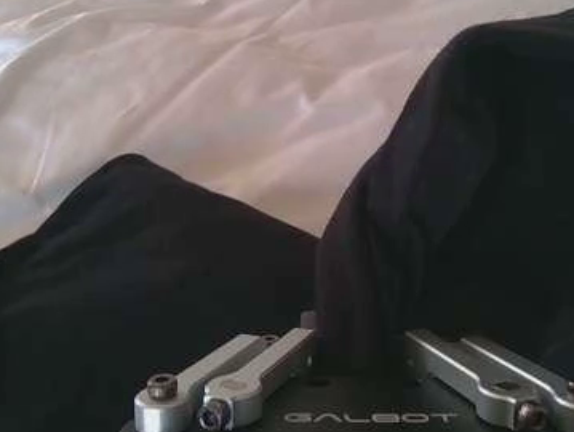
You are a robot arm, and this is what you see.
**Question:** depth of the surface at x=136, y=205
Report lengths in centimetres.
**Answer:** ~35.7 cm.

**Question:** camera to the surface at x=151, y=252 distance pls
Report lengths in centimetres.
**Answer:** ~33.5 cm.

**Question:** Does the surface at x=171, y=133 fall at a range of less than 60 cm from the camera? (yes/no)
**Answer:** Yes.

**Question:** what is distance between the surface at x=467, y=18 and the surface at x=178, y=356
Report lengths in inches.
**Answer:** ~14.7 in.

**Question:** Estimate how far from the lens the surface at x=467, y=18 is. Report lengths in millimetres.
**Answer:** ~509 mm.

